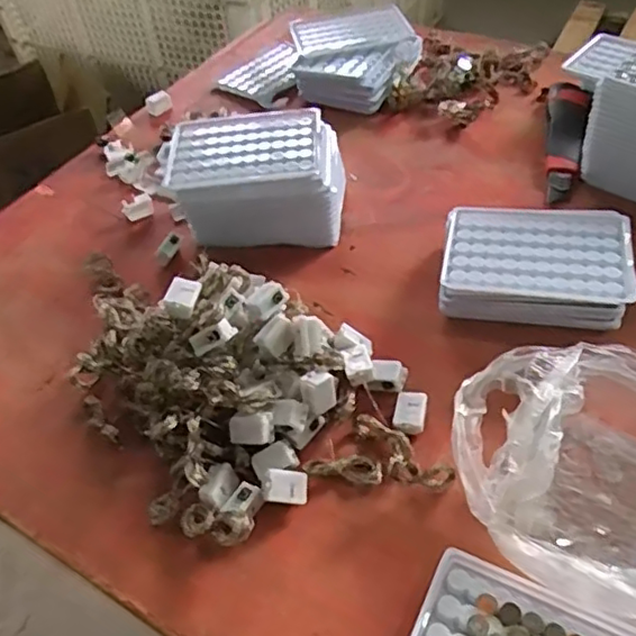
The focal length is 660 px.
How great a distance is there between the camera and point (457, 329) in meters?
0.51

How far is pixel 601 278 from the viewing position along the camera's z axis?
1.518 ft

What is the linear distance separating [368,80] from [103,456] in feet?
1.51

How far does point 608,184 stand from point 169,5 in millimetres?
920

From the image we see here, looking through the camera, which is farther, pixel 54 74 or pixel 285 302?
pixel 54 74

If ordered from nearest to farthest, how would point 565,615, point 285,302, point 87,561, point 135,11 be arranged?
point 565,615
point 87,561
point 285,302
point 135,11

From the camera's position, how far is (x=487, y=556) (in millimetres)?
391

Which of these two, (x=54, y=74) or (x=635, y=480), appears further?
(x=54, y=74)

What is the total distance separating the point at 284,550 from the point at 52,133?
3.424 feet

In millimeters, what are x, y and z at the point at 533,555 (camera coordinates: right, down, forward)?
(115, 127, 354)

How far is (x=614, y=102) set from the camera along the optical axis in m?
0.54

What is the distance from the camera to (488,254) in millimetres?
494

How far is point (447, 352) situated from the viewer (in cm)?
49.5

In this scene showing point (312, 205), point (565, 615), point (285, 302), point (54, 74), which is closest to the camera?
point (565, 615)

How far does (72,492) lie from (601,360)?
0.35 meters

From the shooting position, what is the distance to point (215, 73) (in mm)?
791

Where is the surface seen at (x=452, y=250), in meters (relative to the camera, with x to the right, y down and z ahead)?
(0.101, -0.051, 0.502)

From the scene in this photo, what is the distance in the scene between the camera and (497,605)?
1.152ft

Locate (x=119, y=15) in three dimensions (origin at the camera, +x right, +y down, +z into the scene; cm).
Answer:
(-37.4, -57.1, 125.3)

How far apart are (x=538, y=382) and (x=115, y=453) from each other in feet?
0.93

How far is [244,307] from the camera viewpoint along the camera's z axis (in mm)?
465

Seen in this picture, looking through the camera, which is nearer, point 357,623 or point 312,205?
point 357,623

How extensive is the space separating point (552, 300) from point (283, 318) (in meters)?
0.19
